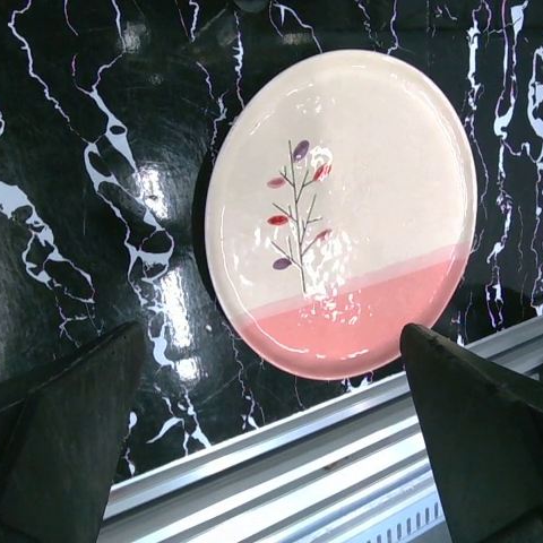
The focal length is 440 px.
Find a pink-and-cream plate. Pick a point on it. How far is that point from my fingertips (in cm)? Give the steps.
Where the fingertips would meet: pixel (275, 333), depth ~ 14.9 cm
Pink-and-cream plate: pixel (341, 200), depth ~ 28.2 cm
Ahead = object depth - fingertip depth = 28.2 - 14.9 = 13.3 cm
Right of the fingertips ~ 4.0 cm
Down from the fingertips ~ -6.7 cm
Straight-line distance = sqrt(ahead**2 + right**2 + down**2) = sqrt(13.3**2 + 4.0**2 + (-6.7)**2) = 15.4 cm
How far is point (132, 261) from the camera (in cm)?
24.0
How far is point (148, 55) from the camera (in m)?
0.222
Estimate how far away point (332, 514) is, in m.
0.346
